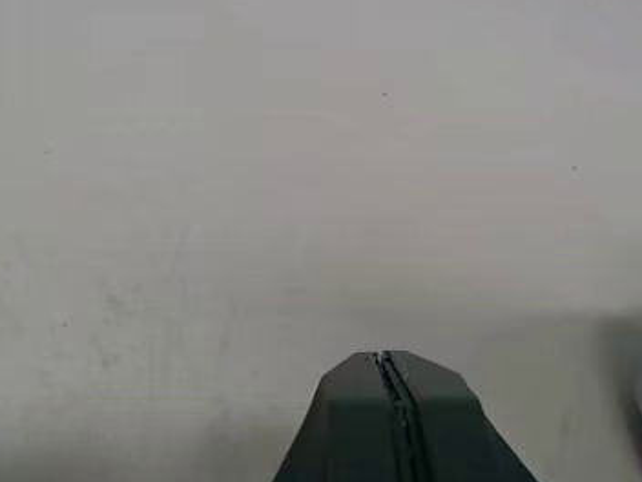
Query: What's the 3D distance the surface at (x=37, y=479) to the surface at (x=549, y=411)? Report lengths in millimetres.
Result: Straight line: 116 mm.
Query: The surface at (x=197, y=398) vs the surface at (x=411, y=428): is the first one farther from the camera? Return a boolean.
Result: True
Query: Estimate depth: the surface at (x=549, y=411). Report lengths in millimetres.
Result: Close to 171 mm.
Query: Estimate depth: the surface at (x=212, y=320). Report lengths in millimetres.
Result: Depth: 172 mm.
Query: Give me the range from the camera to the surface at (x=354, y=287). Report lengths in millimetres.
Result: 193 mm or so.
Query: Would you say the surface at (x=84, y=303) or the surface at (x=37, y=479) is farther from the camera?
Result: The surface at (x=84, y=303) is the farther one.
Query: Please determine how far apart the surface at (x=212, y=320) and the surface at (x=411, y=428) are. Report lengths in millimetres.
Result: 107 mm
